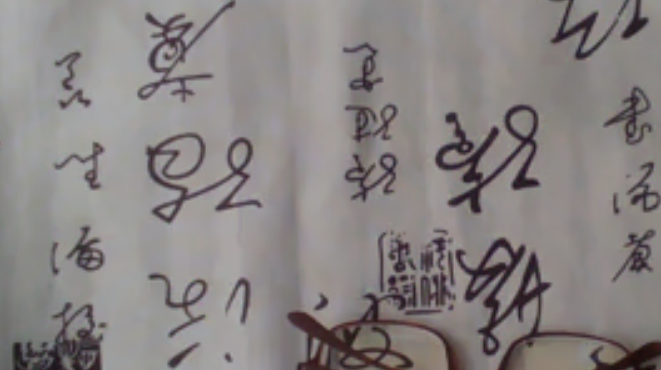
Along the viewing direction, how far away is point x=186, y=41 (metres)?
0.435
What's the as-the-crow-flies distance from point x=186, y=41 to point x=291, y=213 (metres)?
0.075
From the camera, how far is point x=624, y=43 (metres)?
0.417
